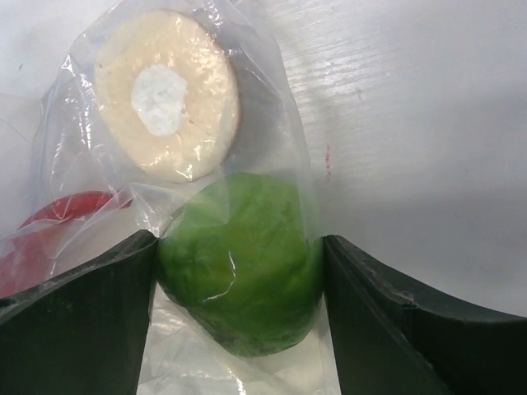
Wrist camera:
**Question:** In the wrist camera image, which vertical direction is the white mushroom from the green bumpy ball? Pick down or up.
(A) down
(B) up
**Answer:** B

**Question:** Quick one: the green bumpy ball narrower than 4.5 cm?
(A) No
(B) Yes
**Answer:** A

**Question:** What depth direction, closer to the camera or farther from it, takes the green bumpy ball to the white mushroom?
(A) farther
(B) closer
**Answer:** A

